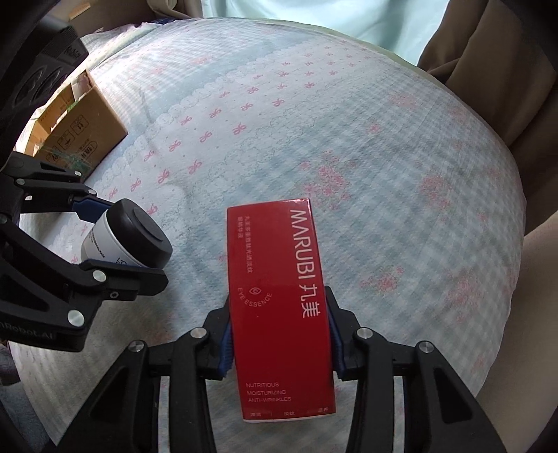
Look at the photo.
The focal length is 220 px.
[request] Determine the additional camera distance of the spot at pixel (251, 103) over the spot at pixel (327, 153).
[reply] Just about 30 mm.
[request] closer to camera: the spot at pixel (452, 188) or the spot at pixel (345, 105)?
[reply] The spot at pixel (452, 188) is closer.
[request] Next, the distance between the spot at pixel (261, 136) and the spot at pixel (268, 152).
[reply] 25 mm or so.
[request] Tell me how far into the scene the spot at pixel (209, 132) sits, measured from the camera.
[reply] Maybe 201 mm.
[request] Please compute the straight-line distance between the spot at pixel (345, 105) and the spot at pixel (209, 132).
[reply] Looks like 160 mm.
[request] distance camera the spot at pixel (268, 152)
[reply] About 186 mm.
